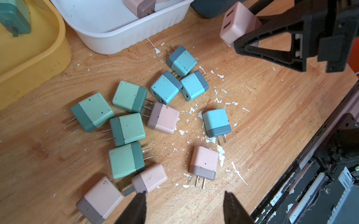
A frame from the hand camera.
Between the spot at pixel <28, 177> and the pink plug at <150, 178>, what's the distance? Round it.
16 cm.
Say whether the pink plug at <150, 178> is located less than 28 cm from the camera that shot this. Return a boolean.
True
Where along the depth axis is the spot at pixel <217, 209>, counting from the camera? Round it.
27 cm.
